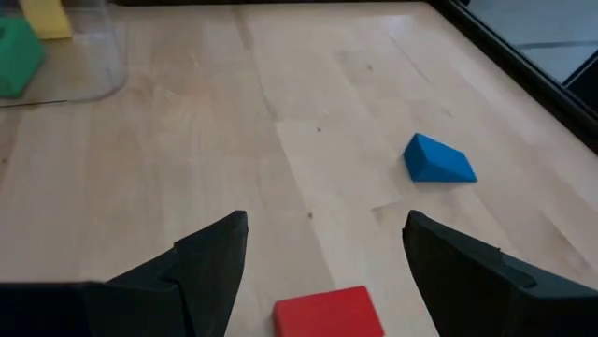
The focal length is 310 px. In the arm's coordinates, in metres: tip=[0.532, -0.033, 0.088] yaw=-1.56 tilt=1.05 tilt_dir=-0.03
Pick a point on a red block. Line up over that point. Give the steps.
Red block: pixel (329, 314)
Spot straight below the gripper: (311, 289)
Offset right in the image ≈ 0.010 m
Offset up in the image ≈ -0.012 m
Image right, in the arm's axes = (cos(yaw), sin(yaw)) = (cos(-1.56), sin(-1.56)) = (0.011, -1.000)
Image up, in the arm's axes = (-sin(yaw), cos(yaw)) = (1.000, 0.011)
Move = offset right · image right + offset up · image up = 0.010 · (0.011, -1.000) + (-0.012) · (1.000, 0.011) = (-0.012, -0.010) m
Target = tip + move = (0.532, -0.033) + (-0.012, -0.010) = (0.520, -0.043) m
Distance to move = √((-0.012)² + (-0.010)²) = 0.016 m
Lined up to begin with (within 0.02 m)? 0.016 < 0.02, so yes
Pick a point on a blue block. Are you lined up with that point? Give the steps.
Blue block: pixel (439, 160)
Spot straight below the gripper: (311, 289)
Offset right in the image ≈ 0.100 m
Offset up in the image ≈ 0.099 m
Image right, in the arm's axes = (cos(yaw), sin(yaw)) = (cos(-1.56), sin(-1.56)) = (0.011, -1.000)
Image up, in the arm's axes = (-sin(yaw), cos(yaw)) = (1.000, 0.011)
Move = offset right · image right + offset up · image up = 0.100 · (0.011, -1.000) + 0.099 · (1.000, 0.011) = (0.100, -0.099) m
Target = tip + move = (0.532, -0.033) + (0.100, -0.099) = (0.632, -0.132) m
Distance to move = √(0.100² + (-0.099)²) = 0.141 m
Lined up (within 0.02 m)? 0.141 ≥ 0.02, so no
